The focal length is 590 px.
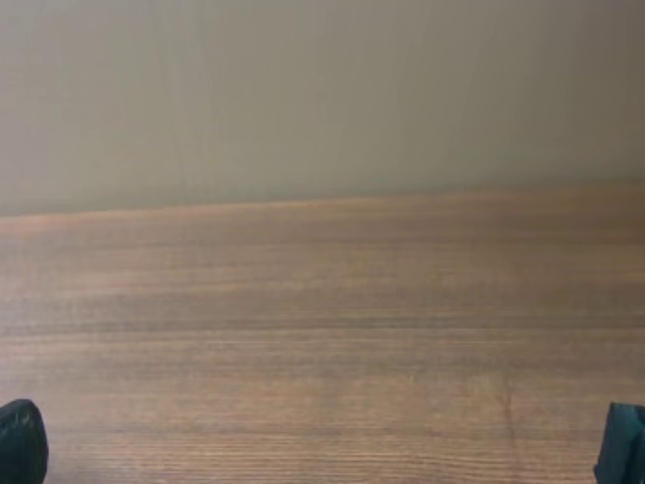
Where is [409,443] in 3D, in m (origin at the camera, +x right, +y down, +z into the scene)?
(0.048, 0.112, 0.329)

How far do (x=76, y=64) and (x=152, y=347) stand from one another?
0.34 metres

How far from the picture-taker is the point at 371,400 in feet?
1.19

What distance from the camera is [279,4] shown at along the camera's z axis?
55.6cm

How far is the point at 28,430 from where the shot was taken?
9.1cm

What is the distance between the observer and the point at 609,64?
1.834 ft

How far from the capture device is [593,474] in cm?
29.9

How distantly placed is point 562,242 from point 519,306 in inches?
4.20

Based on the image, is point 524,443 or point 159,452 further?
point 159,452

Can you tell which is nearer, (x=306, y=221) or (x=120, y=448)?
(x=120, y=448)

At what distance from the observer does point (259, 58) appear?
58.4 cm

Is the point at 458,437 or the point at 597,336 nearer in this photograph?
the point at 458,437

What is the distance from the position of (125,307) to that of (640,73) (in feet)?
1.73

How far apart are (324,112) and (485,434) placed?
37.8 centimetres

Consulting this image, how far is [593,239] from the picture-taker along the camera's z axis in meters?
0.50

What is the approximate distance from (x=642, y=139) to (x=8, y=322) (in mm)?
620

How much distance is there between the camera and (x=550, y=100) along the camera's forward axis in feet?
1.91

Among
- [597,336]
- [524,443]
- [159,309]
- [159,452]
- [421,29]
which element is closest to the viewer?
[524,443]

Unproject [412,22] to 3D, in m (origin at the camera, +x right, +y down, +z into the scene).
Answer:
(0.087, -0.212, 0.555)

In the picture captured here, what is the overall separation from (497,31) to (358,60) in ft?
0.45

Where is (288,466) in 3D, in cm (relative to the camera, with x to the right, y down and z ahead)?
(-1.9, 12.2, 32.4)

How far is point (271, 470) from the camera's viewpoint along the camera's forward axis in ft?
1.06

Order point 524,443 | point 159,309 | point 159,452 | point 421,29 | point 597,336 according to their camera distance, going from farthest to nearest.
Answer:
point 421,29 > point 159,309 > point 597,336 > point 159,452 > point 524,443
